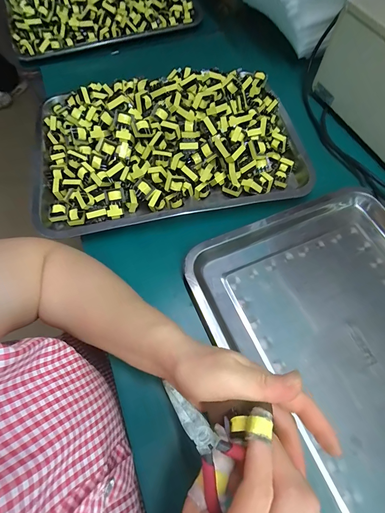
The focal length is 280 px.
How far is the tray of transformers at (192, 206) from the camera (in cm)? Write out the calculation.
Opposite edges: (35, 165), (315, 177)
Physical size ≈ 40.0 cm
Size in the image = √((315 - 35)² + (177 - 165)²) = 280 px
Distance = focal length × physical size / size in the image = 280 × 40.0 / 280 = 40.0 cm
